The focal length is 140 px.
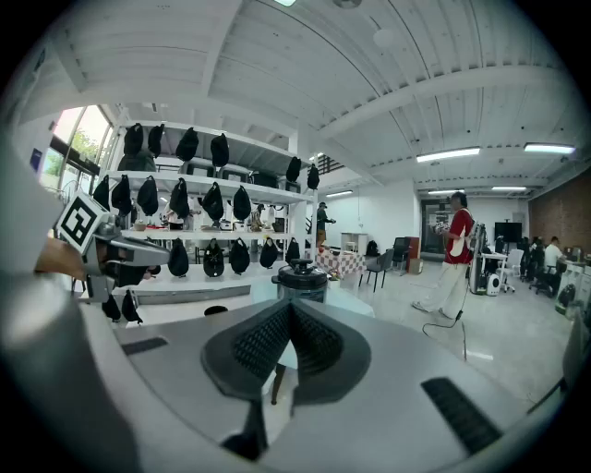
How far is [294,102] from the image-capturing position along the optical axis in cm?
162.1

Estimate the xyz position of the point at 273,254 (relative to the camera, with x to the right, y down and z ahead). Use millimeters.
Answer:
(-176, 201, 1222)

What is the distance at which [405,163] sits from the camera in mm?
2696

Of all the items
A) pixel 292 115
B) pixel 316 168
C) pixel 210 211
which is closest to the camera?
pixel 210 211

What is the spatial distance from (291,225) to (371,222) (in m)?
3.591

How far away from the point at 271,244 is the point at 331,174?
4.309 metres

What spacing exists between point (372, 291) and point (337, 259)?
1428 mm

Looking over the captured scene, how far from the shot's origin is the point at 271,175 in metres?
1.434

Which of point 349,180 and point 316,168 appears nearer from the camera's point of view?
point 316,168

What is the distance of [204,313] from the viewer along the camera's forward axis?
1.051 m

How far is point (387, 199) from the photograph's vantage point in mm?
3976

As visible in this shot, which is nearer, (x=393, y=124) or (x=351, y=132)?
(x=393, y=124)

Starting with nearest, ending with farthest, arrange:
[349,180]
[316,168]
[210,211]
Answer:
1. [210,211]
2. [316,168]
3. [349,180]

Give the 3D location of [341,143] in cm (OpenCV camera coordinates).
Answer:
(100.6, -186.4, 256.8)

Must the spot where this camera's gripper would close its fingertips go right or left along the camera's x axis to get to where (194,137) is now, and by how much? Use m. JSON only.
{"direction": "left", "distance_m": 0.730}

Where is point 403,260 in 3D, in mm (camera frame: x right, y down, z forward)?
(2964, 762, 3163)

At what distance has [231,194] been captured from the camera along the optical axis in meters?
1.439

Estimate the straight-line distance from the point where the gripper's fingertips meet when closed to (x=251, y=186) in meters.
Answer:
1.180

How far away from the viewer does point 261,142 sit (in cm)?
116.5

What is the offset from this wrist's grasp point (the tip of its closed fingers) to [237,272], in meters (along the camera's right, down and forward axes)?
(-0.442, 0.271, 0.949)

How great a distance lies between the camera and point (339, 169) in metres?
4.386

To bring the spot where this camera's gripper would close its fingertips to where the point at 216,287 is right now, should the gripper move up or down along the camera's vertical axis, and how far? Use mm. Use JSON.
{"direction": "down", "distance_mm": 392}

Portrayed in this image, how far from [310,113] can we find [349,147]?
1.268m

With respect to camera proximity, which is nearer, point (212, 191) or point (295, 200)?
point (212, 191)

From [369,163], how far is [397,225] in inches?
81.63

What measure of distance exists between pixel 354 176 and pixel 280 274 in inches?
169.55

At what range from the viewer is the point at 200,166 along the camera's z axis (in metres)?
1.041
